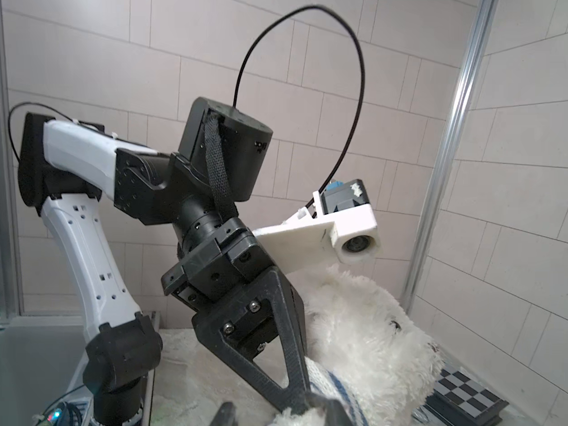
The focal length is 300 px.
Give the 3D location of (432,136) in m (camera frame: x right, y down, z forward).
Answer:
(0.411, -0.191, 0.877)

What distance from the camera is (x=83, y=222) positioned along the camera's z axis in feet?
1.34

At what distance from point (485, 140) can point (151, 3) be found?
0.81 meters

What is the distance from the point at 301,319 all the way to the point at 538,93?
0.79 meters

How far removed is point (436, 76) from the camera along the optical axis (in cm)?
84.7

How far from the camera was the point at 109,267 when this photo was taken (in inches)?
16.02

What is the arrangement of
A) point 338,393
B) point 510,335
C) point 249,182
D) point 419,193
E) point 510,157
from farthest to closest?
1. point 419,193
2. point 510,157
3. point 510,335
4. point 249,182
5. point 338,393

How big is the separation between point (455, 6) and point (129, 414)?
1.08m

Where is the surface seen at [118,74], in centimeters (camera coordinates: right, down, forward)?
(-33.2, -25.5, 62.4)

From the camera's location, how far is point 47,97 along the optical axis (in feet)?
1.94

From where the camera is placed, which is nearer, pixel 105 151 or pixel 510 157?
pixel 105 151

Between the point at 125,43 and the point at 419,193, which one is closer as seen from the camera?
the point at 125,43

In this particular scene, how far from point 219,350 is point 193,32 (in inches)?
25.85

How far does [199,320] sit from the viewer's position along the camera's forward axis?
0.622 feet

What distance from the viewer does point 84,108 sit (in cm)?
61.3

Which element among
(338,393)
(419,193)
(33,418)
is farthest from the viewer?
(419,193)

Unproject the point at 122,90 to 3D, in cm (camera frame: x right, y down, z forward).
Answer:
(-32.8, -22.8, 63.0)

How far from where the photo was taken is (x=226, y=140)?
0.24 meters

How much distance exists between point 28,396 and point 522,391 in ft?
3.04

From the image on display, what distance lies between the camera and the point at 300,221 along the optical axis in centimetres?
21.2

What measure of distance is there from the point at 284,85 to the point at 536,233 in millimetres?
625

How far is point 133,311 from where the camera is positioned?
0.40 metres

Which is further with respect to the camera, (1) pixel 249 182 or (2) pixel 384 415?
(1) pixel 249 182
